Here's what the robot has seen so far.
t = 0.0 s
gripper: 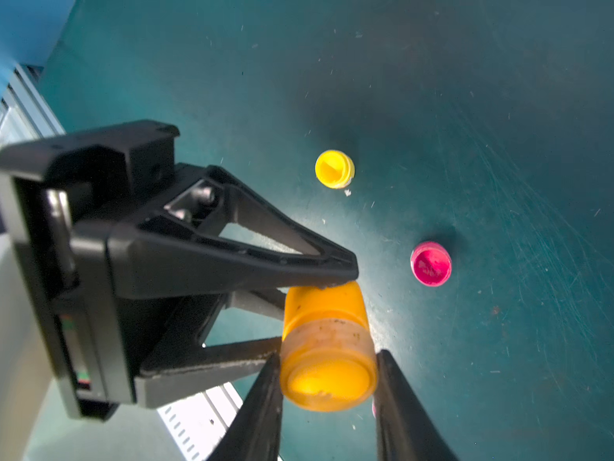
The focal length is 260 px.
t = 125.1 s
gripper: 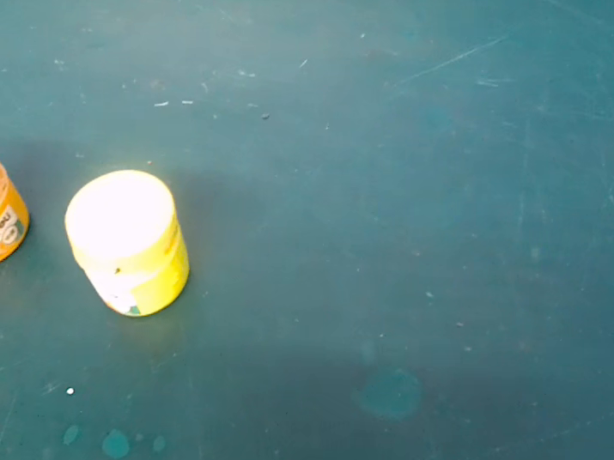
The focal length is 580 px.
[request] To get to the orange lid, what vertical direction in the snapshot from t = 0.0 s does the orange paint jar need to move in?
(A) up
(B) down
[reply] (A)
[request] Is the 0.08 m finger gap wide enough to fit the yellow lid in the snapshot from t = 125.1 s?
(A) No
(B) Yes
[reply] (B)
